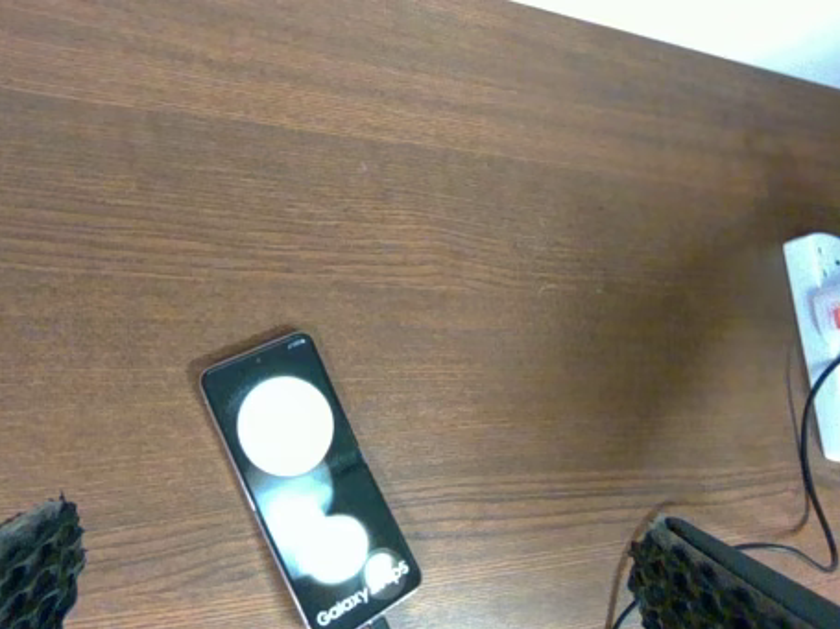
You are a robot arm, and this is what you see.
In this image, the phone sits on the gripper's left.
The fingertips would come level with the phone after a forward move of 0.19 m.
